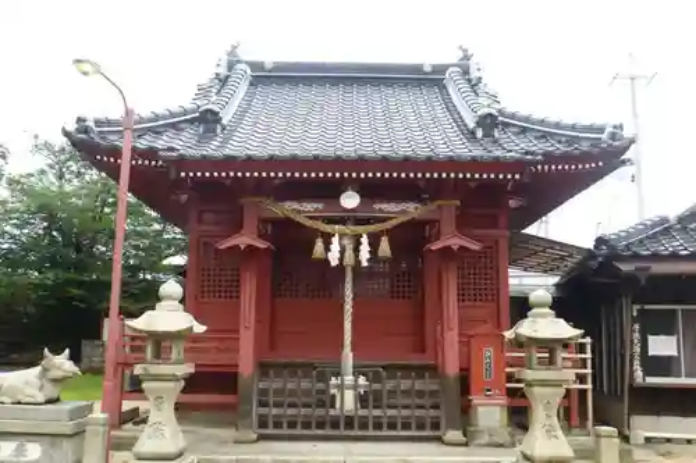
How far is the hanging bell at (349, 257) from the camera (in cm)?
1068.0
